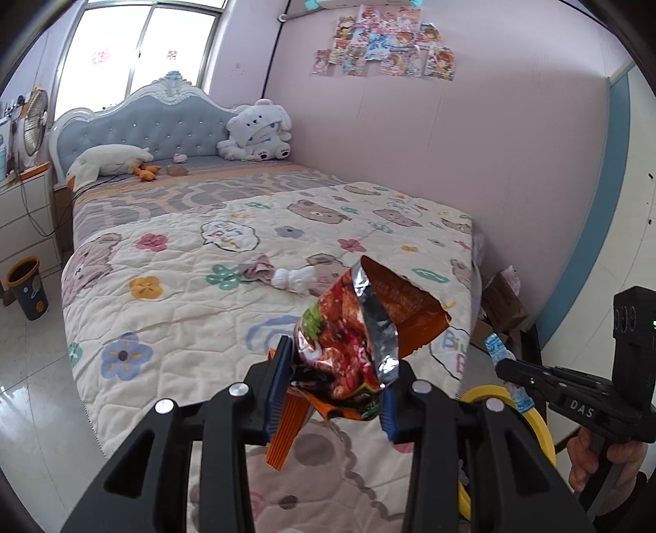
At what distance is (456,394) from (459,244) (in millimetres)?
802

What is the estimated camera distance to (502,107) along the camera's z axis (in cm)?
103.8

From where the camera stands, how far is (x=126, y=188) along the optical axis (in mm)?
872

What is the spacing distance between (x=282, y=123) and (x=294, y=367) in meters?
2.289

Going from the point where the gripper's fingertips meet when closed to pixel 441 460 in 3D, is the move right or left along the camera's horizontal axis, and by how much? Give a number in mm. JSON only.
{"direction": "right", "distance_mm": 28}

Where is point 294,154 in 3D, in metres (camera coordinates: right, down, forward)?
(-0.309, -1.150, 2.118)

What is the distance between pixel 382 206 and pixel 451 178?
657 mm

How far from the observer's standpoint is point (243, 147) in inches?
74.77

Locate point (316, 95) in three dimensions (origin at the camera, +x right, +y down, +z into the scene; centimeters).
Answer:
(-10.2, -160.1, 176.9)

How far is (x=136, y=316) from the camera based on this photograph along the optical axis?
11.30 inches

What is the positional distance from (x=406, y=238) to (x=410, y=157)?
1.018 m

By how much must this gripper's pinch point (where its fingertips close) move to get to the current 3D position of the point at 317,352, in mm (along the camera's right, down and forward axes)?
(-4, -6, -34)

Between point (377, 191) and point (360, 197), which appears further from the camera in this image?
point (377, 191)

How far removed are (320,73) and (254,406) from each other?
242.2 cm

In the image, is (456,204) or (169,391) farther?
(456,204)

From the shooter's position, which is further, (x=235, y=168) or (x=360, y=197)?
(x=235, y=168)

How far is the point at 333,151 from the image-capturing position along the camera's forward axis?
6.223ft

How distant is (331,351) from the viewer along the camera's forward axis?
3.66 inches

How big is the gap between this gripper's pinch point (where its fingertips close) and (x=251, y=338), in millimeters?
231

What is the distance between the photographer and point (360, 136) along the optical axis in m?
1.715

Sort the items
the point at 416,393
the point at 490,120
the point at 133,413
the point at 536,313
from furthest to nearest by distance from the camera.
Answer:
the point at 536,313 → the point at 490,120 → the point at 133,413 → the point at 416,393

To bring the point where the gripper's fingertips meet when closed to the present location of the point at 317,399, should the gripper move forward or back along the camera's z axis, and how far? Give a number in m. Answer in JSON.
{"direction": "back", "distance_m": 0.034}

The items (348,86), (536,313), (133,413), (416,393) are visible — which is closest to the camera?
(416,393)

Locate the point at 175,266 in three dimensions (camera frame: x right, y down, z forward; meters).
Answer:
(-0.298, -0.025, 0.425)

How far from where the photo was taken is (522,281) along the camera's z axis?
135.1cm

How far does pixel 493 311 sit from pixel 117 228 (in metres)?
1.773

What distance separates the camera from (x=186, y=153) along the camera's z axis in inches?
65.49
